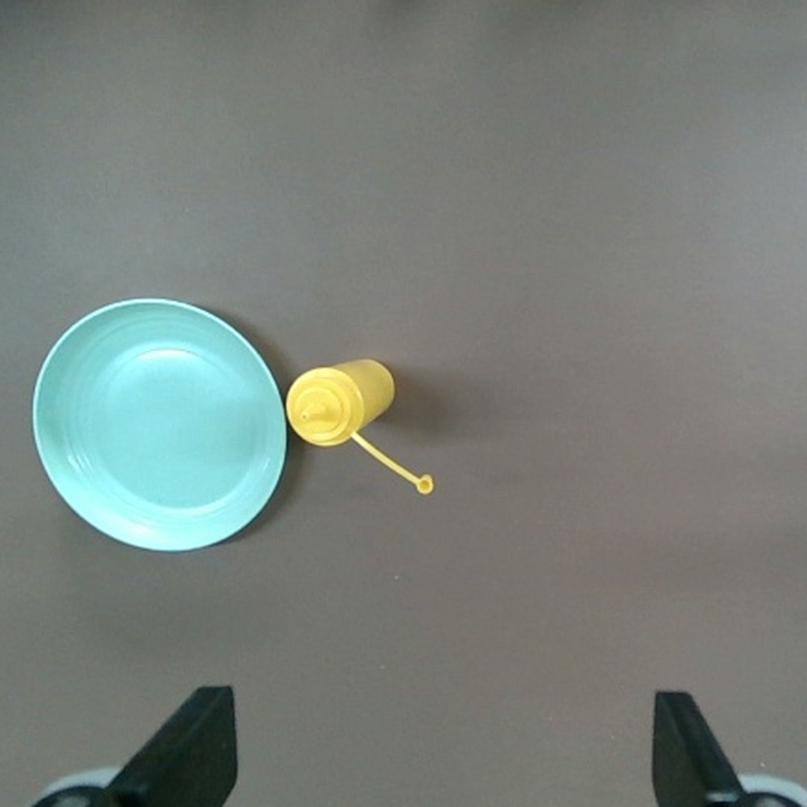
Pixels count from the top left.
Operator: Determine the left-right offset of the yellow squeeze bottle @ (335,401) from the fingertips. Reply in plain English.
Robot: Roughly 83 millimetres to the left for the yellow squeeze bottle @ (335,401).
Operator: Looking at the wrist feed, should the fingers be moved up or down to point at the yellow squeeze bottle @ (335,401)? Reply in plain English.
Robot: Up.
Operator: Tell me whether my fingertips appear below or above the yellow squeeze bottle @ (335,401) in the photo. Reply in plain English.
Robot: In the photo, the fingertips are below the yellow squeeze bottle @ (335,401).
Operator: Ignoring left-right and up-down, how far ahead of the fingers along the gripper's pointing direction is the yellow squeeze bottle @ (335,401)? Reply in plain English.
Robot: Approximately 268 millimetres.
